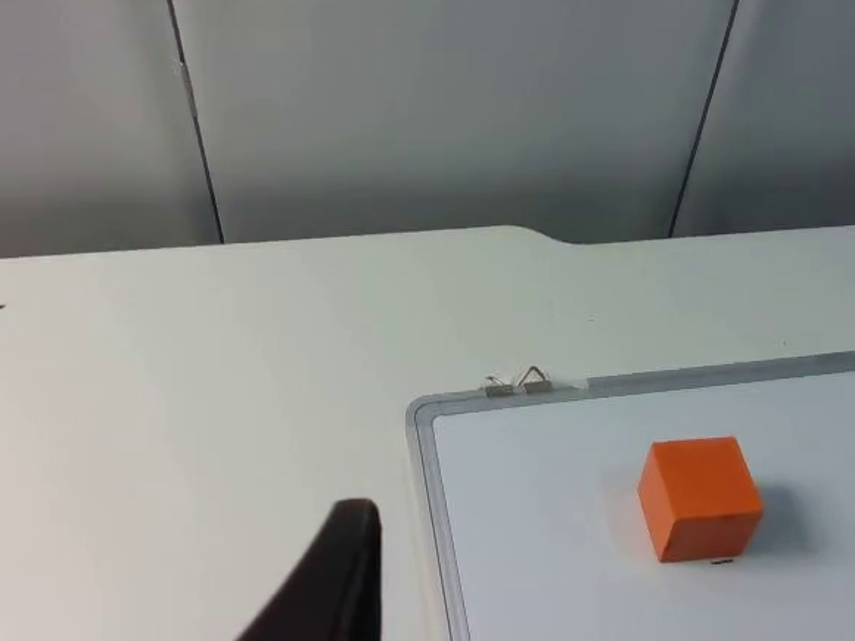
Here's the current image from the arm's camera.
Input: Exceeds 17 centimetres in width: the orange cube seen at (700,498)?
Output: nope
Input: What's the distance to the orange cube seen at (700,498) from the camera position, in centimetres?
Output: roughly 48.8 centimetres
